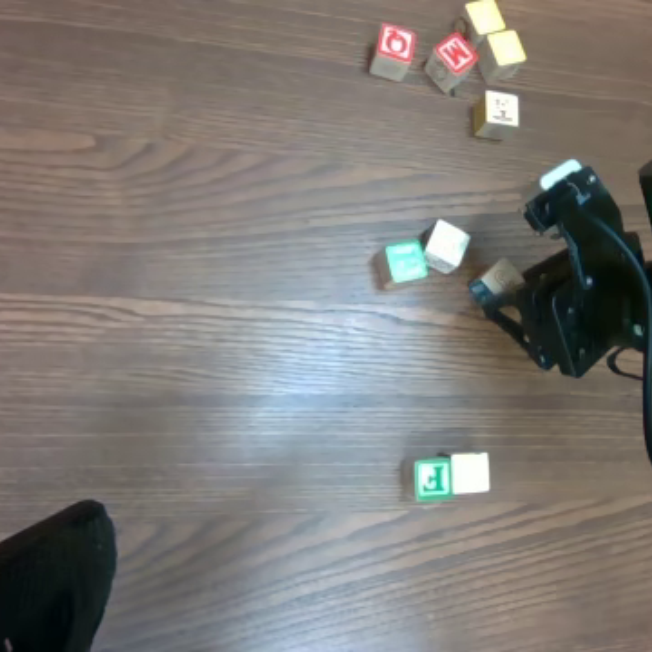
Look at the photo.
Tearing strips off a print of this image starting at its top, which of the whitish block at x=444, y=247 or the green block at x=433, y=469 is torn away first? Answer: the whitish block
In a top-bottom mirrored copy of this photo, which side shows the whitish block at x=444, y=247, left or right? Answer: right
